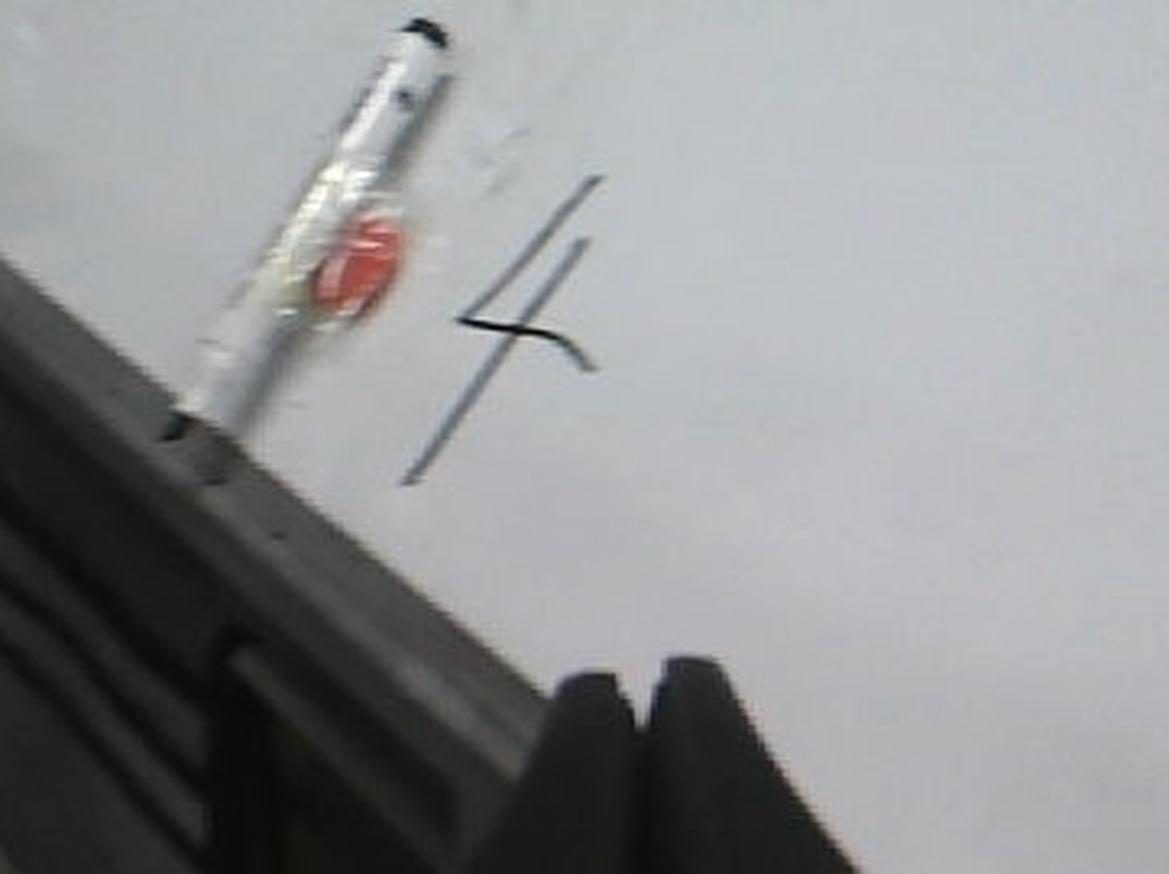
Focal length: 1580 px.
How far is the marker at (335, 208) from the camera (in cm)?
42.2
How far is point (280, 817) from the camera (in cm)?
51.2
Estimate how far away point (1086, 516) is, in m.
0.287
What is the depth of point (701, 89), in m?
0.388
